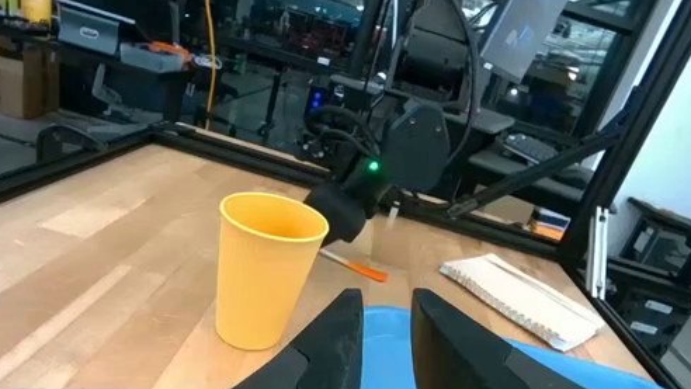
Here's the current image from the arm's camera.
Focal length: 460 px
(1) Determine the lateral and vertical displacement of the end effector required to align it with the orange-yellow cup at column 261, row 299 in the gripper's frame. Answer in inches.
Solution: It's 2.9 inches to the left and 4.5 inches down in the gripper's frame.
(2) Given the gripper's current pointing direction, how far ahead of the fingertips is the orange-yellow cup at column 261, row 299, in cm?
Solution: 21.3 centimeters.
